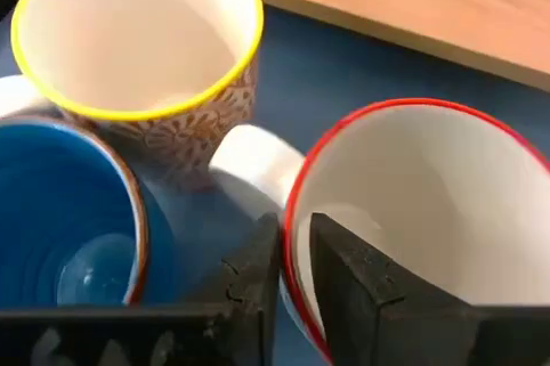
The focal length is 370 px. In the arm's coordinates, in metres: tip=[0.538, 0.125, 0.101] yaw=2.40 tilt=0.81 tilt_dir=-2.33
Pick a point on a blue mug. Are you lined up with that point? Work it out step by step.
Blue mug: pixel (7, 229)
Going straight down, the gripper lands at: (295, 228)
Gap right in the image ≈ -0.104 m
Gap up in the image ≈ 0.007 m
Image right, in the arm's axes = (cos(yaw), sin(yaw)) = (cos(2.40), sin(2.40)) = (-0.737, 0.675)
Image up, in the arm's axes = (-sin(yaw), cos(yaw)) = (-0.675, -0.737)
Move = gap right × image right + gap up × image up = -0.104 × (-0.737, 0.675) + 0.007 × (-0.675, -0.737) = (0.072, -0.075) m
Target = tip + move = (0.538, 0.125) + (0.072, -0.075) = (0.610, 0.050) m
Length of the move = √(0.072² + (-0.075)²) = 0.104 m
Lined up (within 0.02 m)? 0.104 ≥ 0.02, so no
